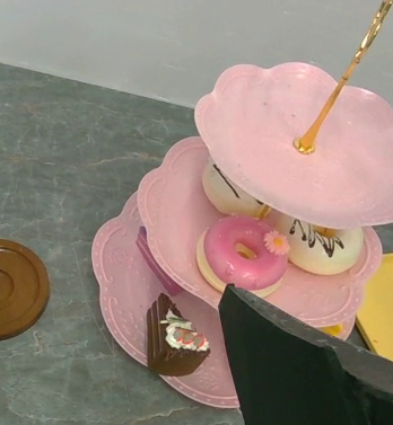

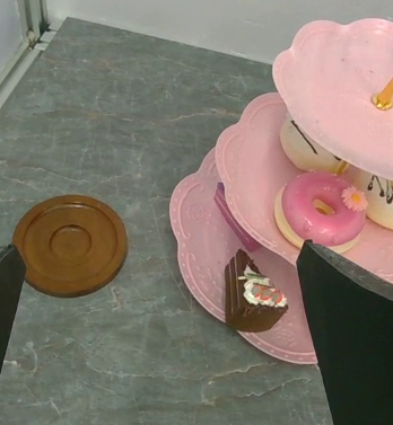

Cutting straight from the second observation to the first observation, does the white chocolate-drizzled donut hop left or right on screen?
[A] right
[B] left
[B] left
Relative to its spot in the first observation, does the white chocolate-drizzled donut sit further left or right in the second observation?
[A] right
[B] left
[A] right
